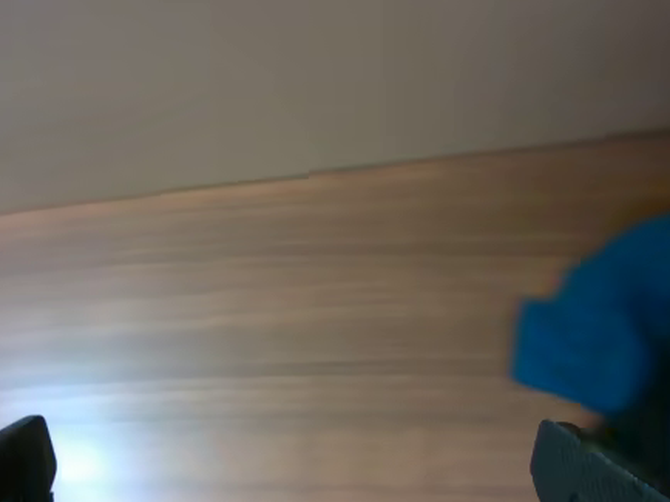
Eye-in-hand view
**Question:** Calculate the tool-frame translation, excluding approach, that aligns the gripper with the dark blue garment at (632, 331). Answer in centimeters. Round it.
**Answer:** Shift 27 cm right and 16 cm down.

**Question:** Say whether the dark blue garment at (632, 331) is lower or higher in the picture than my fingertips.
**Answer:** The dark blue garment at (632, 331) is higher in the picture.

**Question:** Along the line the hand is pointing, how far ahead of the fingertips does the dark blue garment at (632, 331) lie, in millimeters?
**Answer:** Around 286 mm forward.

